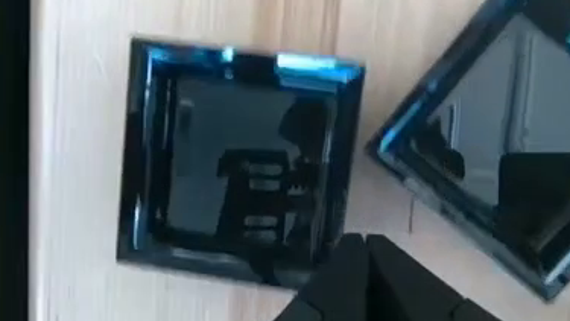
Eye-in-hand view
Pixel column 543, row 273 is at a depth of 135 mm.
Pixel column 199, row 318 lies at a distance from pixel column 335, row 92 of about 92 mm.
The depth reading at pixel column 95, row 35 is 164 mm.
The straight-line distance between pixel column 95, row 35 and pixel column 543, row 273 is 156 mm.
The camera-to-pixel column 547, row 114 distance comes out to 131 mm.
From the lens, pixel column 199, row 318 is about 171 mm away.
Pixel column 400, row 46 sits 148 mm from the camera.
